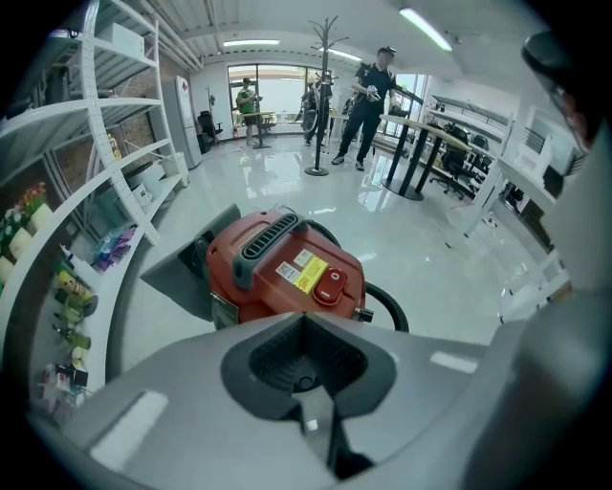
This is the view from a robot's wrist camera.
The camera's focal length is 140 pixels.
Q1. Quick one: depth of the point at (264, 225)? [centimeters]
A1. 24.2

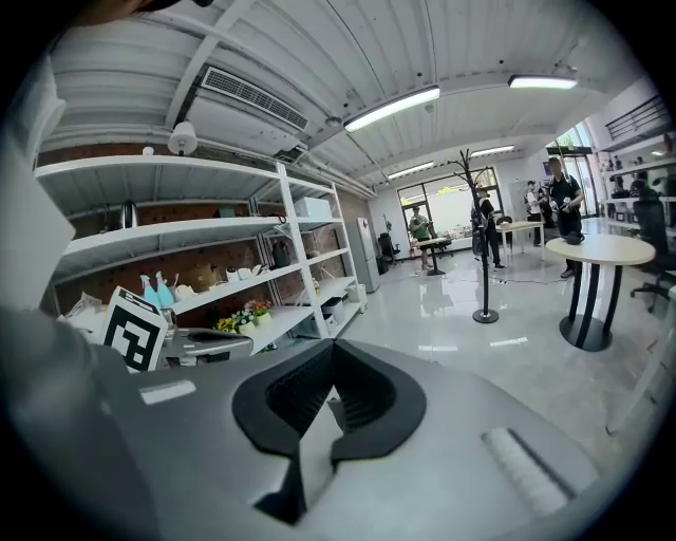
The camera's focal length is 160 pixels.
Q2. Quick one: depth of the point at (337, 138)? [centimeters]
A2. 220.6

